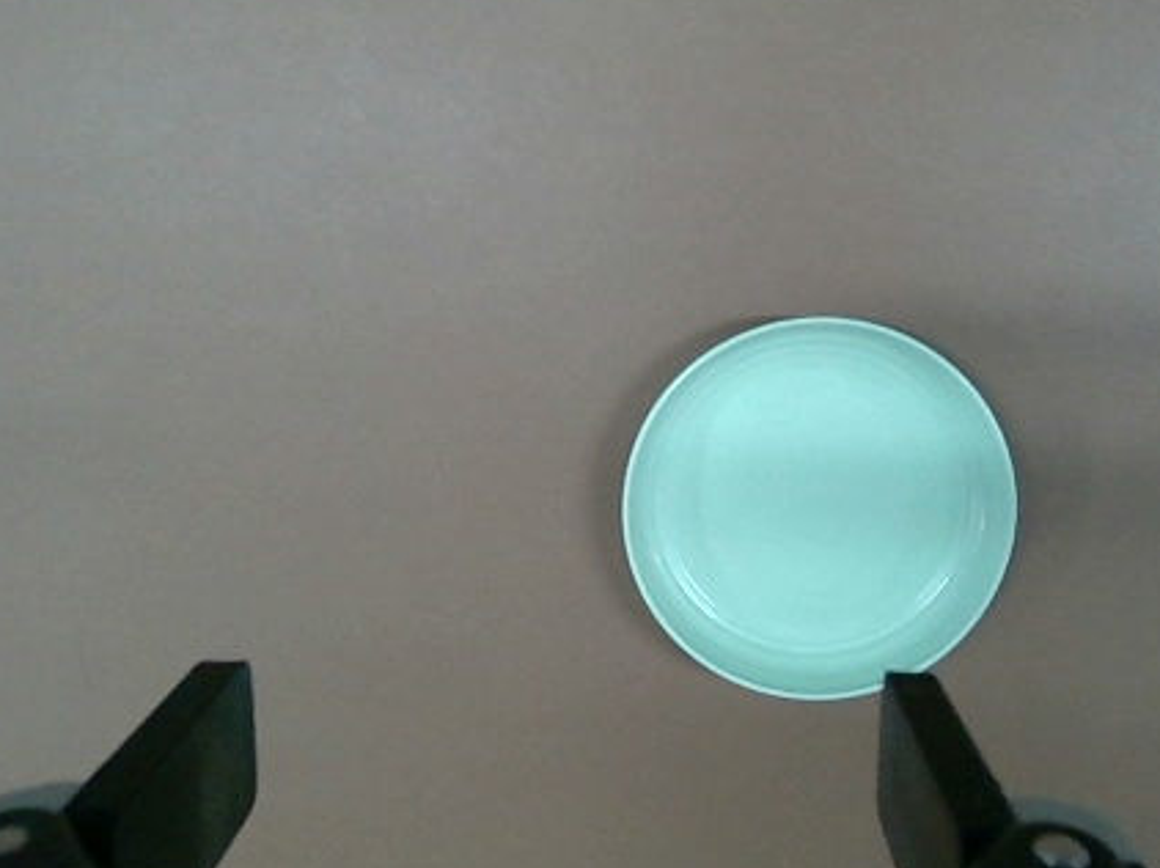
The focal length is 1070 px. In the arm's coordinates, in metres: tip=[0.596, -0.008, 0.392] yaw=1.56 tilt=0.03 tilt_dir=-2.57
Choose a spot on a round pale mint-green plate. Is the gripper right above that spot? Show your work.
Round pale mint-green plate: at (823, 504)
Where the gripper would land: (631, 391)
Offset right in the image ≈ 0.099 m
Offset up in the image ≈ -0.062 m
Image right, in the arm's axes = (cos(yaw), sin(yaw)) = (cos(1.56), sin(1.56)) = (0.011, 1.000)
Image up, in the arm's axes = (-sin(yaw), cos(yaw)) = (-1.000, 0.011)
Move = offset right × image right + offset up × image up = 0.099 × (0.011, 1.000) + (-0.062) × (-1.000, 0.011) = (0.063, 0.098) m
New position = tip + move = (0.596, -0.008) + (0.063, 0.098) = (0.659, 0.090) m
Distance to move = √(0.063² + 0.098²) = 0.117 m
Lined up (within 0.02 m)? 0.117 ≥ 0.02, so no
